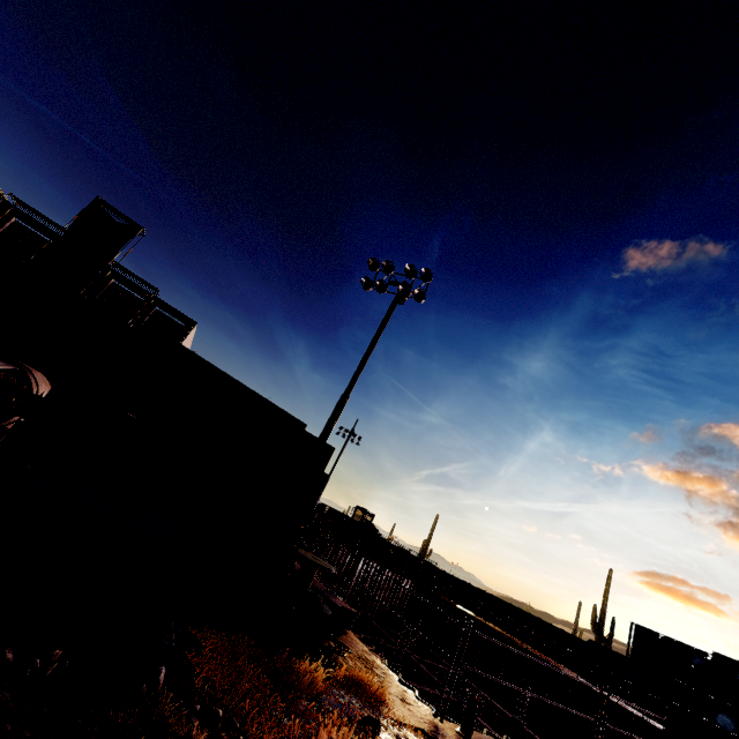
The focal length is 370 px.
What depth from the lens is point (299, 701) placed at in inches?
151

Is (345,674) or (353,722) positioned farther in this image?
(345,674)

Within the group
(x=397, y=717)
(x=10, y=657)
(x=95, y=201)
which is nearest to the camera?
(x=10, y=657)

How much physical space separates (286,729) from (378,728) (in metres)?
1.24

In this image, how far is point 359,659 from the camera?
6.34 m

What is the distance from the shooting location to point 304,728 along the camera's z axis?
3439mm

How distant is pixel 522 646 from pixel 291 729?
107ft

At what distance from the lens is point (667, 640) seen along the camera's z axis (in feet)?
89.6

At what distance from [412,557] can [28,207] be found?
1809 inches

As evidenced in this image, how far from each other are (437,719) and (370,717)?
228cm

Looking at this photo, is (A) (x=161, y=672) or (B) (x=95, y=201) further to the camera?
(B) (x=95, y=201)

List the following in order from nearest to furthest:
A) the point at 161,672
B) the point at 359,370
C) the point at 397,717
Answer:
the point at 161,672, the point at 397,717, the point at 359,370

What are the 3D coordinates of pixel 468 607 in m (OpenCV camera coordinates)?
(9.58, 23.13, 35.84)

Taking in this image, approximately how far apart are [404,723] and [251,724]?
2766mm

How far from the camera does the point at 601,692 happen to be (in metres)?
7.17

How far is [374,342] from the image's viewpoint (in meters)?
14.5

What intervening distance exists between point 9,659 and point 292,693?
261 cm

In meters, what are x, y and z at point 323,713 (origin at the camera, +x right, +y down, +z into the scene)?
(-0.47, 3.57, 3.84)

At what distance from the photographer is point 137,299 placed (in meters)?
36.9

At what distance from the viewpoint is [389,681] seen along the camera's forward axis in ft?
19.8

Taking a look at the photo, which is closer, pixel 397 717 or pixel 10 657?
pixel 10 657

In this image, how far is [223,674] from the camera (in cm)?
373

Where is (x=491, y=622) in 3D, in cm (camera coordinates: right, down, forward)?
(1095, 2279, 3322)
